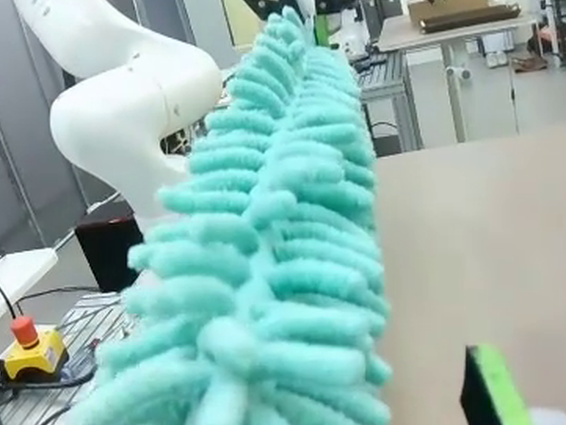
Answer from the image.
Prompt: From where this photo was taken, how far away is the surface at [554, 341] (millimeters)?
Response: 402 mm.

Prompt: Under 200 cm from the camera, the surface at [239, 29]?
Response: No.

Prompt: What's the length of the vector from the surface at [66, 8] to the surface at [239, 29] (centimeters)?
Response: 254.1 cm.

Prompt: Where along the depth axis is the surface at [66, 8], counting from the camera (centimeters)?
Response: 68.2 cm.

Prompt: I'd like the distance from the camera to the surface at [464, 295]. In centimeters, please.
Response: 49.8 cm.

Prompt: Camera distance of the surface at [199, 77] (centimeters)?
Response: 73.5 cm.

